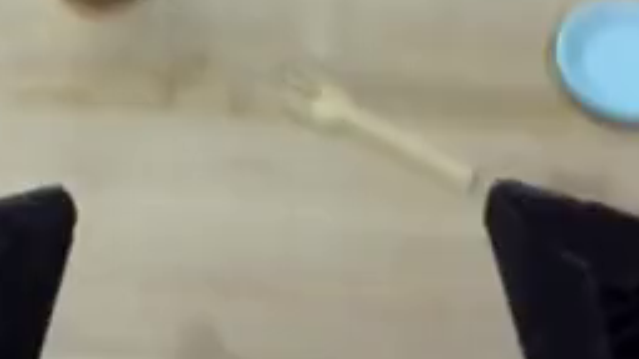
Input: What's the length of the vector from the point at (343, 230) to the light blue plate at pixel (630, 58), in cm?
Output: approx 19.4 centimeters
Input: Measure the straight-line distance from the point at (597, 158) to the point at (205, 53). Answer in cm.
Output: ~22.2 centimeters
Input: Camera distance of the point at (343, 230), in cm?
Output: Around 47.1 centimeters.
Input: What's the camera's distance to the light blue plate at pixel (630, 58), in cm?
Output: Roughly 52.0 centimeters.
Input: Determine the distance from the point at (582, 110) to the point at (280, 265). Answer in cm.
Output: Close to 18.9 centimeters.
